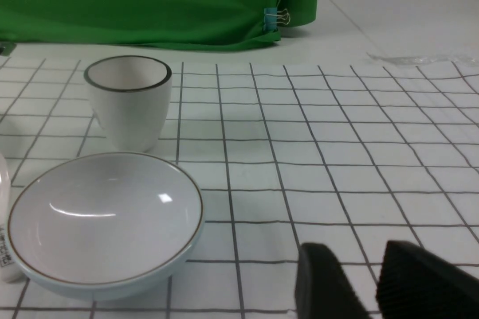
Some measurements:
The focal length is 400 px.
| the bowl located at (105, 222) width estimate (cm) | 12.4 |
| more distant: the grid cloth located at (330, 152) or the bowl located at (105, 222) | grid cloth |
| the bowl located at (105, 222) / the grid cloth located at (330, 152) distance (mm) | 235 |
